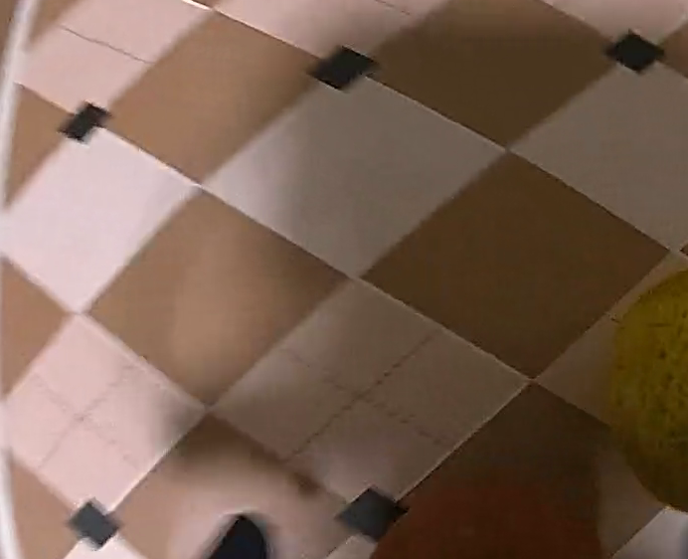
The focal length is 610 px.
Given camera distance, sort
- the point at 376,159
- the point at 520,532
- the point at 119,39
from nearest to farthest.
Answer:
the point at 520,532 → the point at 376,159 → the point at 119,39

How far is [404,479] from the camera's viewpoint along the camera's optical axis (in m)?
0.14

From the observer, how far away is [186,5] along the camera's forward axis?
0.586 ft

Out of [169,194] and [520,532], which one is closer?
[520,532]

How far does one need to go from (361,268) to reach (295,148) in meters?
0.04

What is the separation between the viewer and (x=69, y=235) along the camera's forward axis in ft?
0.56

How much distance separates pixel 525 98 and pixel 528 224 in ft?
0.12

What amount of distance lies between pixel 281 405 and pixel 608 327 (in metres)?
0.09

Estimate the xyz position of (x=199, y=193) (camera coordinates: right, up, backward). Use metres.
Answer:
(-0.041, 0.024, -0.166)

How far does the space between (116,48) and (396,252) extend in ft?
0.38

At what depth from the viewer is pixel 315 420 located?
150 millimetres

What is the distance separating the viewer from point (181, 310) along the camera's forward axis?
0.16 meters

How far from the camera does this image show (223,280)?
0.16 meters

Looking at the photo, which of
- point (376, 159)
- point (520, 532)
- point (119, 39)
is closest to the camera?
point (520, 532)

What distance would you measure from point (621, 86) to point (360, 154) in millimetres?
74

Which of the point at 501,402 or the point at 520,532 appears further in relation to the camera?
the point at 501,402

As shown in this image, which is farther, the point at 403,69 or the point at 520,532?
the point at 403,69

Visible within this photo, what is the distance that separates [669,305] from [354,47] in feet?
0.37

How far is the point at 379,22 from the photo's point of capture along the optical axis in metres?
0.17

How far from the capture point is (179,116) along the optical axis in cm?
17.1

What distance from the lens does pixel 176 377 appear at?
15.8 centimetres

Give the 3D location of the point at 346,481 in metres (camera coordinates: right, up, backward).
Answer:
(0.000, -0.050, -0.146)

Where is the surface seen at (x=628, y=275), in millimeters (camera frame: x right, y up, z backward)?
(71, 2, -142)
